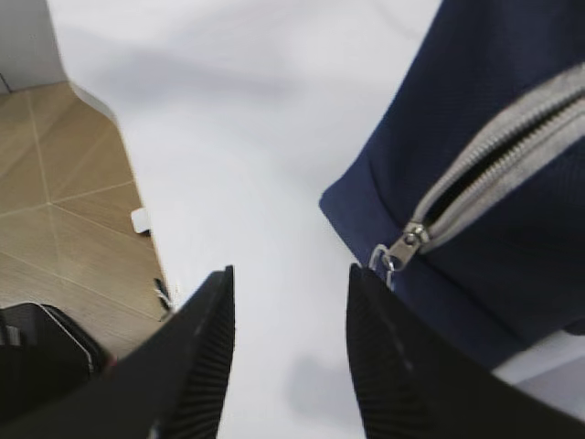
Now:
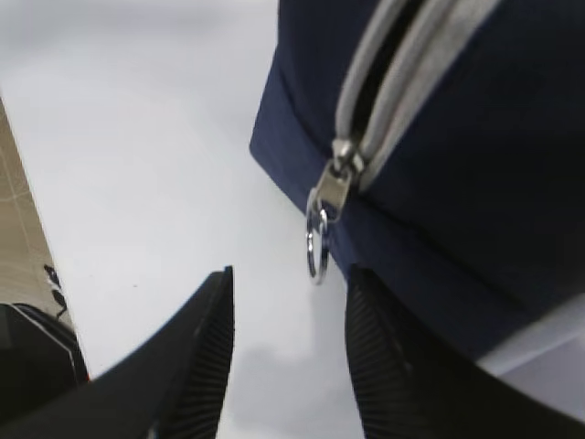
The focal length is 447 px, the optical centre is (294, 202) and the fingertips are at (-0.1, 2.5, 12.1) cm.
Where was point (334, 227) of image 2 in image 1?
[396, 274]
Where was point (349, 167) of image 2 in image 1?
[418, 240]
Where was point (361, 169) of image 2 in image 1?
[426, 241]
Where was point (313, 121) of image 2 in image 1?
[395, 205]
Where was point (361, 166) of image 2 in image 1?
[426, 240]
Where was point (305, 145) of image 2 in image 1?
[383, 218]
